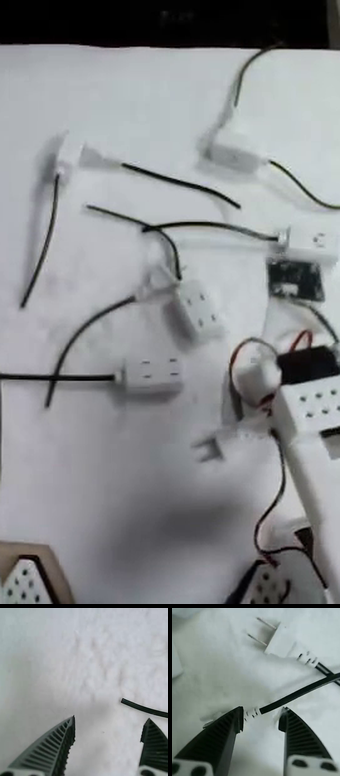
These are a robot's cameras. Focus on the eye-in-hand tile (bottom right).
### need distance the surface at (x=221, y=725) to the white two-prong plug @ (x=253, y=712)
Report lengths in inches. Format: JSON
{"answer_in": 1.6}

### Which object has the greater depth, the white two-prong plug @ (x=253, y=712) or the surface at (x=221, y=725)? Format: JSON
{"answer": "white two-prong plug @ (x=253, y=712)"}

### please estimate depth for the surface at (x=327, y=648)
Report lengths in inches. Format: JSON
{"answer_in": 4.9}

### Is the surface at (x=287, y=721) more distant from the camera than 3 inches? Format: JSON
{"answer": true}

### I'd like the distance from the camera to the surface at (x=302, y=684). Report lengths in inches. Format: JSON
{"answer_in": 5.3}

